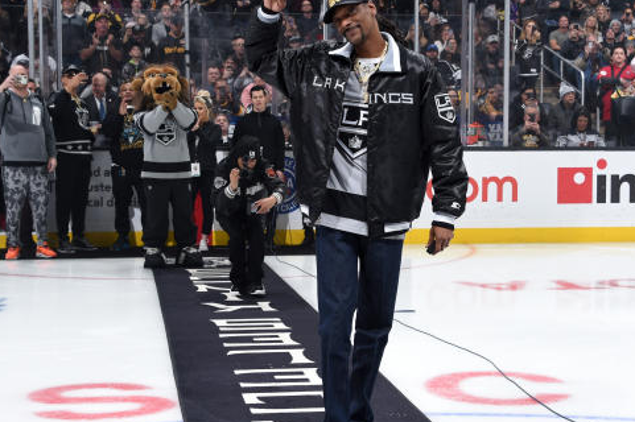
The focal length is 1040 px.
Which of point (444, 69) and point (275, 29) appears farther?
point (444, 69)

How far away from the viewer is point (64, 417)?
4464 millimetres

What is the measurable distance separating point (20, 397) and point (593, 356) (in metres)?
3.04

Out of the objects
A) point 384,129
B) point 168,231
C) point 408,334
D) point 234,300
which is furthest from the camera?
point 168,231

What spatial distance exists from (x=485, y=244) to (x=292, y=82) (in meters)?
7.87

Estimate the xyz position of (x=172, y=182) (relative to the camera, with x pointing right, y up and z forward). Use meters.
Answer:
(-1.24, 0.24, 8.84)

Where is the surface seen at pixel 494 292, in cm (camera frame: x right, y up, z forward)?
(139, -64, 811)

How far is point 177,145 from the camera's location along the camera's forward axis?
346 inches

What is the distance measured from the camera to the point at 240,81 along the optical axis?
11.1m

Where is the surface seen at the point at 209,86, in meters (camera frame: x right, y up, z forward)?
(-1.16, 1.33, 11.09)

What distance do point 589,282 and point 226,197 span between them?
324cm

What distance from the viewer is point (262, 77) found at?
385 cm

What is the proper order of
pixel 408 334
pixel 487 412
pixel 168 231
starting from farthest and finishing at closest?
pixel 168 231 → pixel 408 334 → pixel 487 412

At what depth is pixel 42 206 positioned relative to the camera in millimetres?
9953

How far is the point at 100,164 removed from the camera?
35.8ft

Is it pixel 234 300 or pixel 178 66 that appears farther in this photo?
pixel 178 66

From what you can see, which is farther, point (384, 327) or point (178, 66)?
point (178, 66)

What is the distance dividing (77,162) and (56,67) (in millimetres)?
1152

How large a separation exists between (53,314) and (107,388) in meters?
2.28

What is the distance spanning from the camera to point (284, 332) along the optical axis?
20.4 ft

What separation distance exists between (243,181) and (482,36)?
186 inches

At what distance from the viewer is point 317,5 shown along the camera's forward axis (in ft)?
38.1

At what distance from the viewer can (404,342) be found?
6.08 meters
